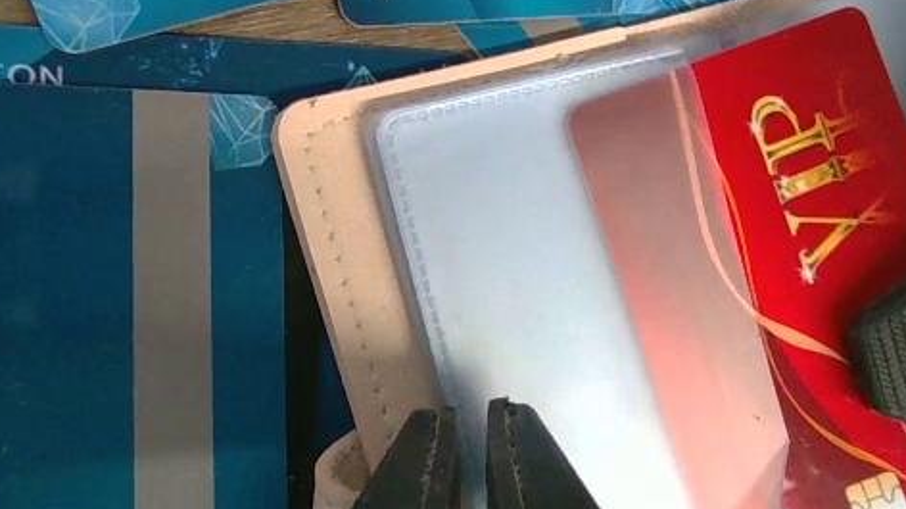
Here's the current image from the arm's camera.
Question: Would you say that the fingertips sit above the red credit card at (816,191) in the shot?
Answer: No.

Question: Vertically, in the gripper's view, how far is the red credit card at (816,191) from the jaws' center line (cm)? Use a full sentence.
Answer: The up/down move of the end effector in its own frame that lines it up with the red credit card at (816,191) is 2.0 centimetres up.

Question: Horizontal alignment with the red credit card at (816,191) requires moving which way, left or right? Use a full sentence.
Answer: Relative to the gripper, the red credit card at (816,191) is on the right.

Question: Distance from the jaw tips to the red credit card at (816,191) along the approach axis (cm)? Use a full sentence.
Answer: The axial distance from the jaws to the red credit card at (816,191) is 3.4 centimetres.

